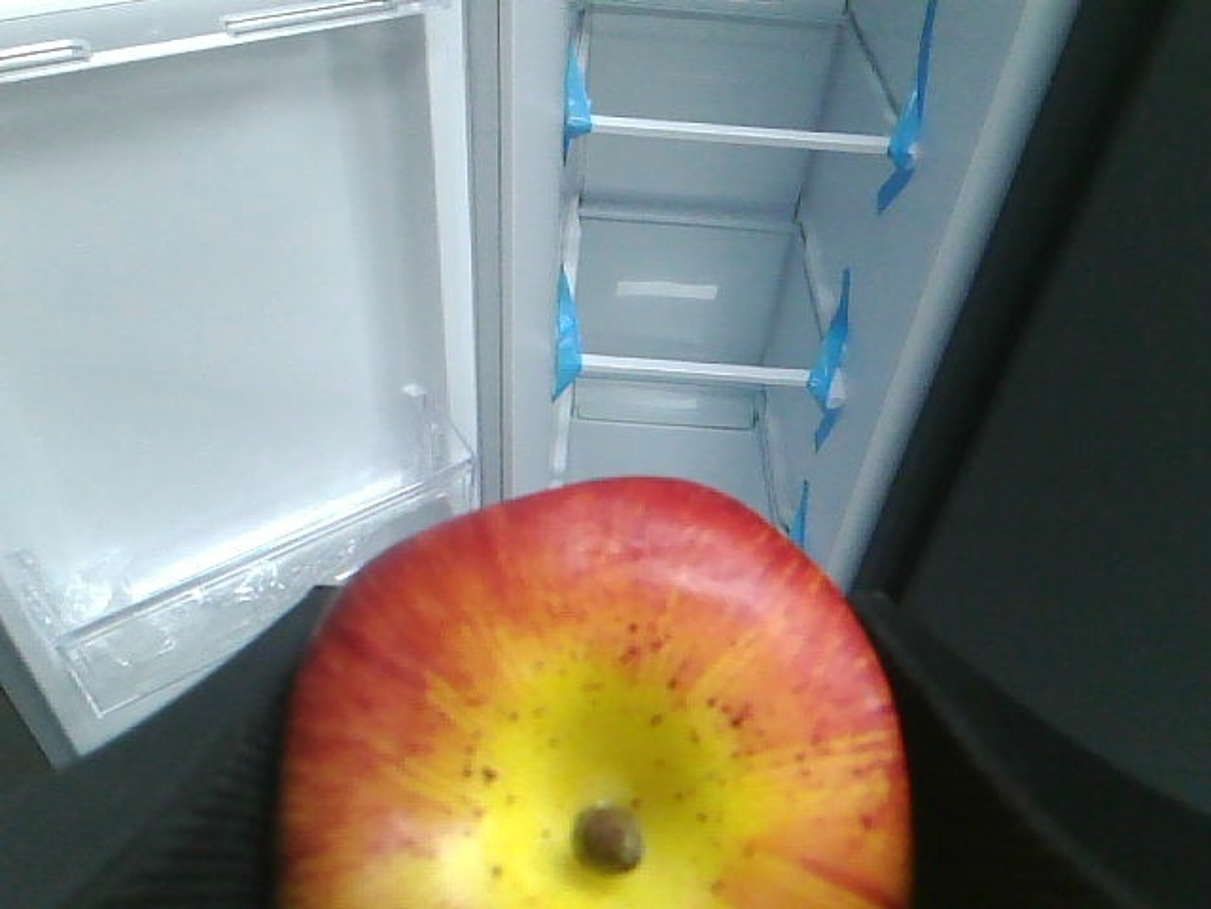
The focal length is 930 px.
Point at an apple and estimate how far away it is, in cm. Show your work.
Pixel: (595, 692)
Edge pixels: (296, 694), (888, 694)
Apparent size = 888 - 296 = 592 px
Actual size ~ 5.8 cm
Depth = focal length * actual size / apparent size = 930 * 5.8 / 592 = 9.1 cm
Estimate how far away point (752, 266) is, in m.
1.265
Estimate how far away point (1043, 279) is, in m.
0.663
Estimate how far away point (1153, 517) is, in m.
0.697
